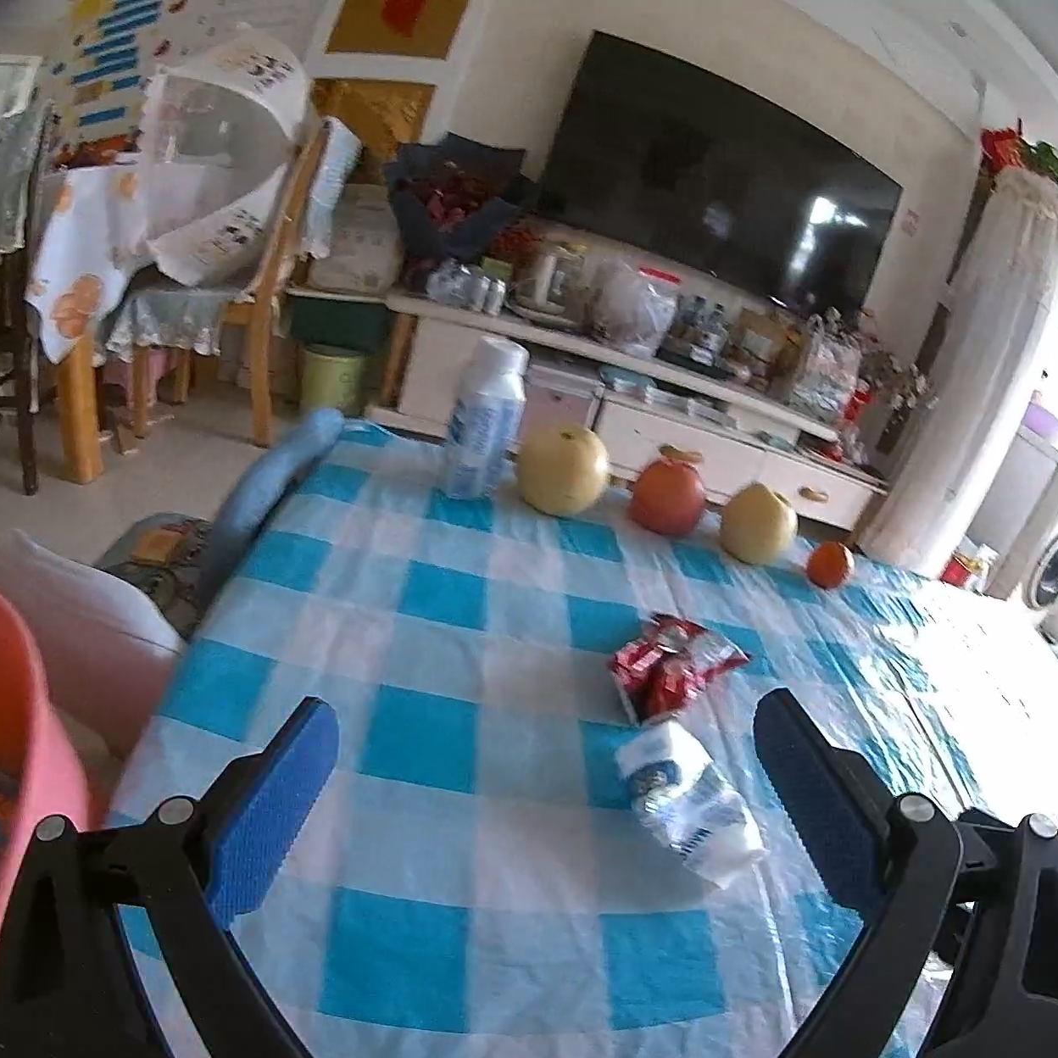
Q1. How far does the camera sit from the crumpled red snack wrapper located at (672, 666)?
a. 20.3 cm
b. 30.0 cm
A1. b

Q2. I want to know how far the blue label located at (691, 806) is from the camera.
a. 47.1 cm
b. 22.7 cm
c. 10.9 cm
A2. b

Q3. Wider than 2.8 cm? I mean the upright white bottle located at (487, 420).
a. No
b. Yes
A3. b

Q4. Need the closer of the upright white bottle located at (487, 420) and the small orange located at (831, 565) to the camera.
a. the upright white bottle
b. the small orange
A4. a

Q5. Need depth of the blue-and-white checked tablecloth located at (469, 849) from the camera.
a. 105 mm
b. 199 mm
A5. b

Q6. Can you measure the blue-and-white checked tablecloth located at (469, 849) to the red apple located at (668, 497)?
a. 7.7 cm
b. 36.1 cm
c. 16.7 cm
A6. b

